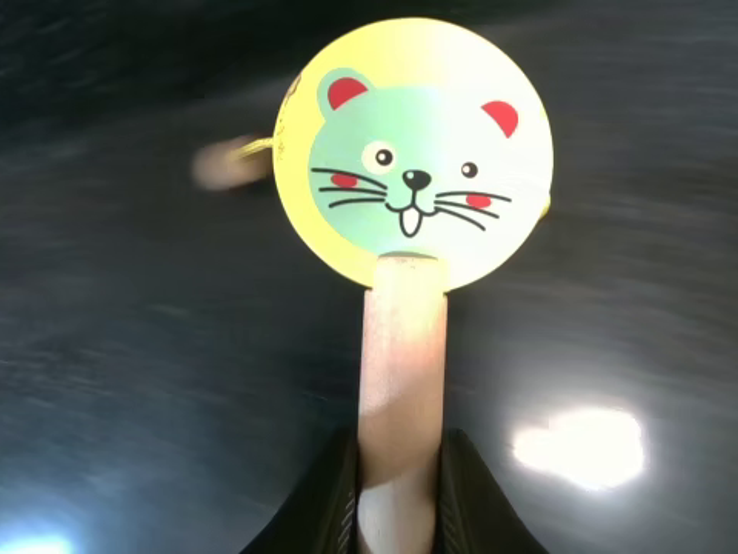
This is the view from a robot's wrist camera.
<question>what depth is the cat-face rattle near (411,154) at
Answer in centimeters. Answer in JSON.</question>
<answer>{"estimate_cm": 8.8}</answer>
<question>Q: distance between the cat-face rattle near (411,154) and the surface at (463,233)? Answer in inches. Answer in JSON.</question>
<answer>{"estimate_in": 0.7}</answer>
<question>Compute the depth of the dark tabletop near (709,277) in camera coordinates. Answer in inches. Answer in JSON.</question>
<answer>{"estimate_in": 4.9}</answer>
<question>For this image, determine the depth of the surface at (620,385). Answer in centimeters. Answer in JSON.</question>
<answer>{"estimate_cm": 12.5}</answer>
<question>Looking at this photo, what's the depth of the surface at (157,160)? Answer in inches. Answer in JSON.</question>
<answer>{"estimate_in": 5.7}</answer>
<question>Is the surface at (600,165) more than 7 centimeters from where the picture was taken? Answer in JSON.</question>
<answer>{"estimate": true}</answer>
